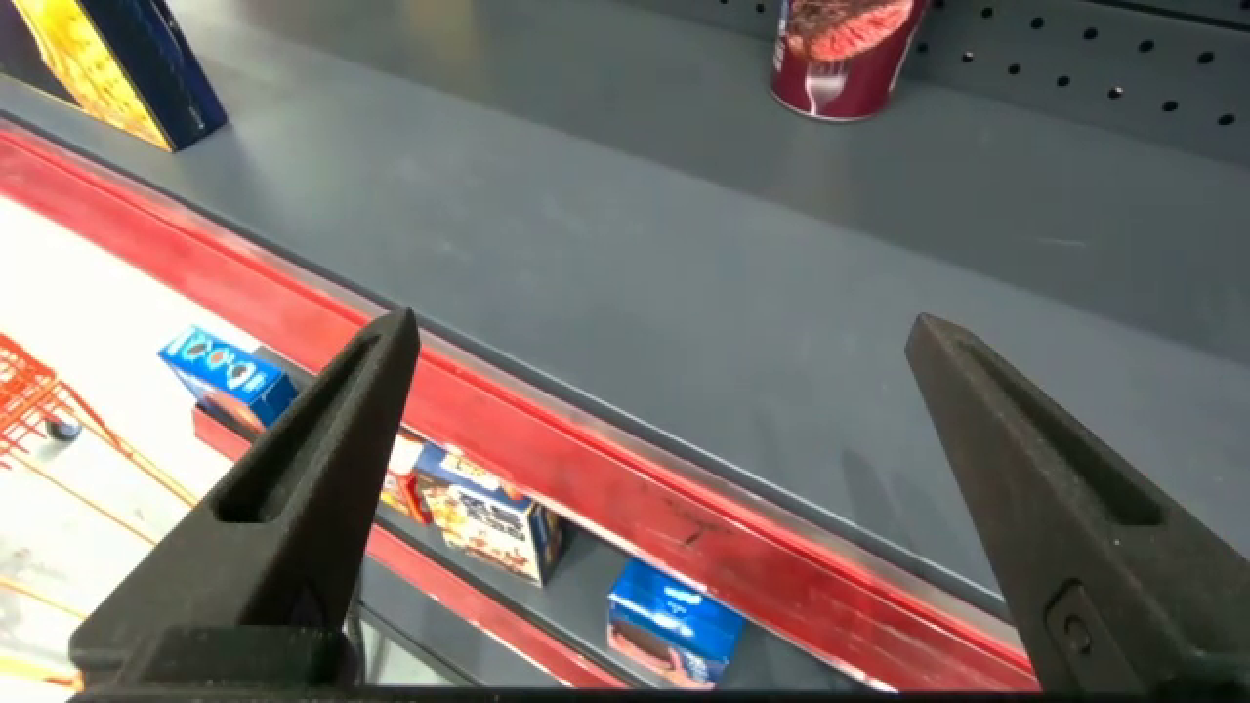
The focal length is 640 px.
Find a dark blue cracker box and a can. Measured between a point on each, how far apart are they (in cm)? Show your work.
Dark blue cracker box: pixel (674, 631), depth ≈ 46.8 cm
Can: pixel (844, 38), depth ≈ 34.1 cm
Gap in the image plane ≈ 38.3 cm
Depth gap = 46.8 − 34.1 = 12.7 cm
Distance = √(gap in the image plane² + depth gap²) = √(38.3² + 12.7²) = 40.4 cm
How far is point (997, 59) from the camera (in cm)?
38.9
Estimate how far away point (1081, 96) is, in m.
0.384
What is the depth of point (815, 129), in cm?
37.4
